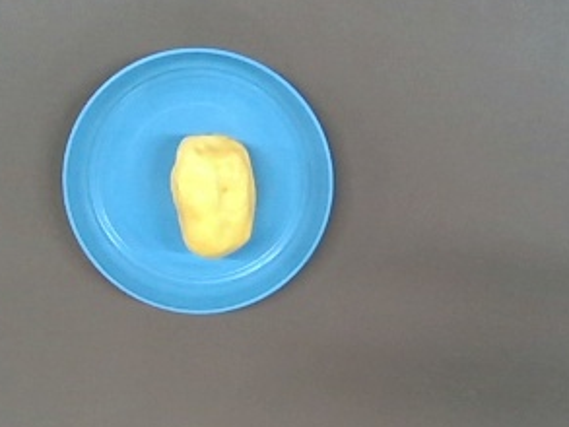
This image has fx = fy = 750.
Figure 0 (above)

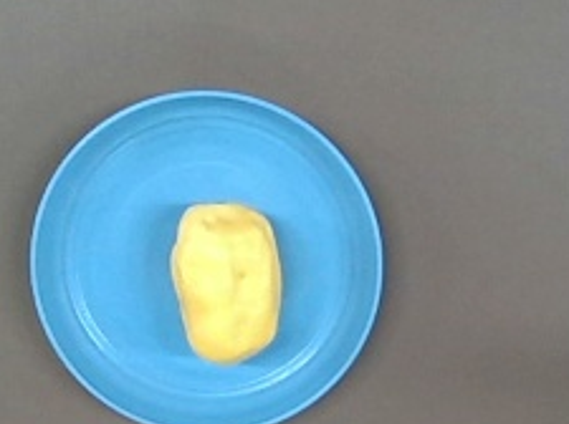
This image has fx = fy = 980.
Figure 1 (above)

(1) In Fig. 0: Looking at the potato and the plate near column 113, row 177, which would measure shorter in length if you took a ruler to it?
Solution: the potato
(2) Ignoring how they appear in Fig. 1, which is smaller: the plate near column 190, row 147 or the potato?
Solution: the potato
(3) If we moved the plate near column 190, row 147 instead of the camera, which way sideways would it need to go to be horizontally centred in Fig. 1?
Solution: right
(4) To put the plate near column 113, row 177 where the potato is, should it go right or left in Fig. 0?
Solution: right
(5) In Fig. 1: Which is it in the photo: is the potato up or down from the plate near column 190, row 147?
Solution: down
